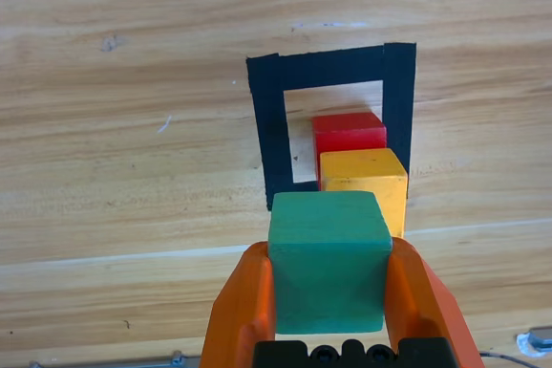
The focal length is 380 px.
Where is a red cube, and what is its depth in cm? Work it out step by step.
Location: (348, 131)
Edge pixels: (316, 149), (386, 143)
Size in the image = √((386 - 316)² + (149 - 143)²) = 70 px
Real size ≈ 4.0 cm
Distance = focal length × real size / size in the image = 380 × 4.0 / 70 = 21.7 cm
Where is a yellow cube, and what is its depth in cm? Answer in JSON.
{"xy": [375, 171], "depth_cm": 18.4}
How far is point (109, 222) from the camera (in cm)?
27.7
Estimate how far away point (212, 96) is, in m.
0.235
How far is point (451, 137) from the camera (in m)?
0.252
